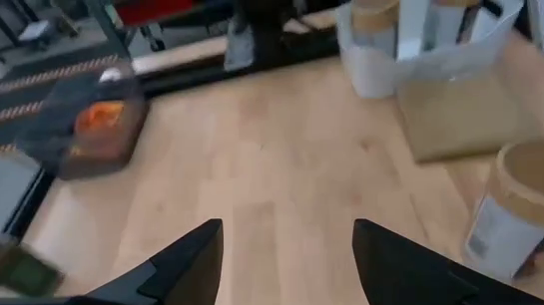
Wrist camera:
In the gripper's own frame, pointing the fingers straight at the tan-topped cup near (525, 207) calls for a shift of 15.2 centimetres right and 2.6 centimetres down.
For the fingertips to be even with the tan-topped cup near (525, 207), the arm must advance 8.1 centimetres.
